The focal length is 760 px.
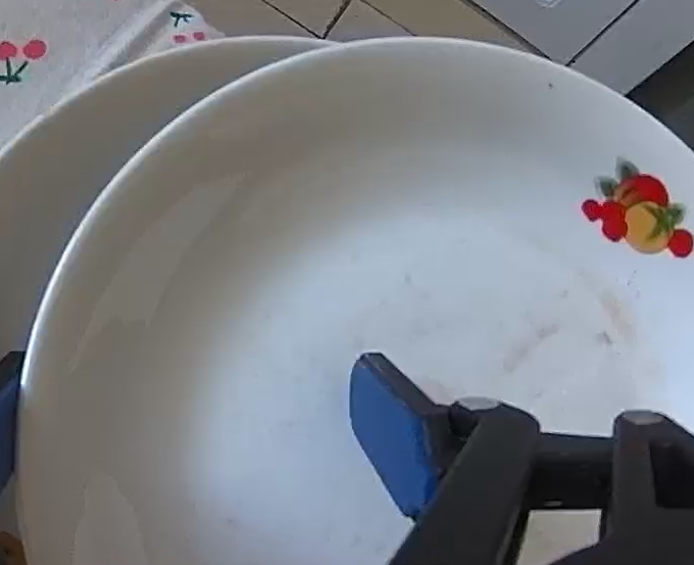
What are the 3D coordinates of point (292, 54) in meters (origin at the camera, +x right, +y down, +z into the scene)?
(-0.012, -0.051, 0.167)

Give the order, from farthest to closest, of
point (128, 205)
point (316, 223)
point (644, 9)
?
1. point (644, 9)
2. point (316, 223)
3. point (128, 205)

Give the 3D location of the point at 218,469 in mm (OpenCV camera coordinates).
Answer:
(-25, 38, 150)

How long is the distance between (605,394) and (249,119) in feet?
0.36

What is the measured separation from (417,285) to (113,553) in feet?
0.29

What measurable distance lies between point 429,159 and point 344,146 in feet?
0.07

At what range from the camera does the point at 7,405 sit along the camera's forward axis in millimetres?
119

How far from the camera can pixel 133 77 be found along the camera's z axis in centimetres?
15.6

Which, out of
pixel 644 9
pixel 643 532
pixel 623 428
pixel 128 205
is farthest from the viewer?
pixel 644 9

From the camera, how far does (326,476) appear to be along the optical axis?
0.520ft

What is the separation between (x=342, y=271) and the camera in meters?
0.17

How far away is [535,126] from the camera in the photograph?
17.9 cm

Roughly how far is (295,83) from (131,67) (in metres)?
0.04

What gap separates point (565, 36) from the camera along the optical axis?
0.84 meters

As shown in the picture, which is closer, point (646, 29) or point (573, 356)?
point (573, 356)

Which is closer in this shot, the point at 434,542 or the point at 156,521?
the point at 434,542

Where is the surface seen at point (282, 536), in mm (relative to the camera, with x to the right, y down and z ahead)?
(-12, 53, 152)

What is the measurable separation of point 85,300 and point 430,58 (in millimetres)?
93

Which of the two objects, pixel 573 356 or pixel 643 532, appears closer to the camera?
pixel 643 532

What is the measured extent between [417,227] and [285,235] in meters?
0.03

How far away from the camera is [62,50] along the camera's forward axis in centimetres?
19.4

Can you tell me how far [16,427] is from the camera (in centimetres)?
12.0

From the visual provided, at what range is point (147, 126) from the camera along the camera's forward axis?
0.523 ft
